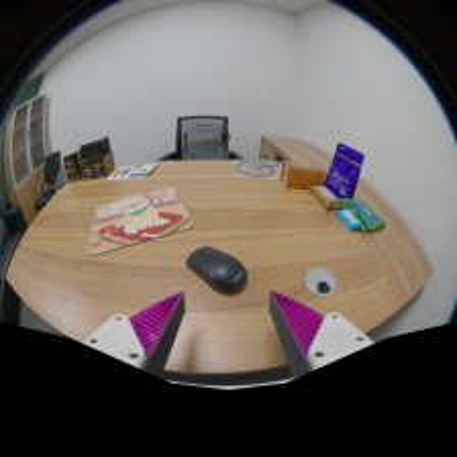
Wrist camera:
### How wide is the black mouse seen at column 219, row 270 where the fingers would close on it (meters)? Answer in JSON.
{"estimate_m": 0.056}

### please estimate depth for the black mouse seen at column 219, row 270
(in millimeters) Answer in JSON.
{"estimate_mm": 272}

